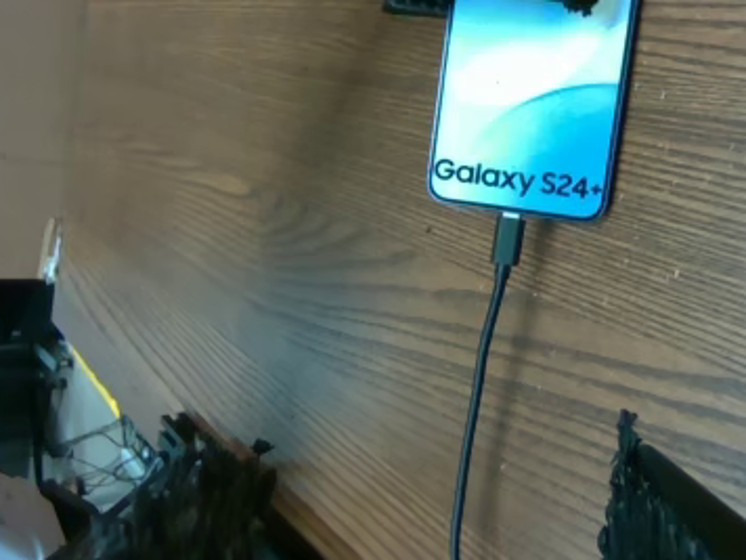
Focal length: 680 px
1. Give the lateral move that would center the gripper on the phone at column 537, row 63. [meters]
Right by 0.042 m.
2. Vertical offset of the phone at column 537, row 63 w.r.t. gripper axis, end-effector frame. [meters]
Up by 0.014 m.
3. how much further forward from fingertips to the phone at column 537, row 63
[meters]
0.222 m.
